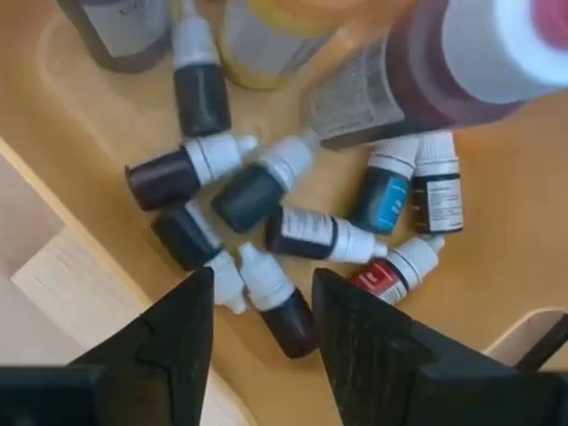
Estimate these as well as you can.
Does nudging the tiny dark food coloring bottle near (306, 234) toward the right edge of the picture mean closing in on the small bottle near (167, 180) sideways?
no
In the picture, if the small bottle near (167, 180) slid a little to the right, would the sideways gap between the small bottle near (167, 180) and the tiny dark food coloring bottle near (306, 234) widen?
no
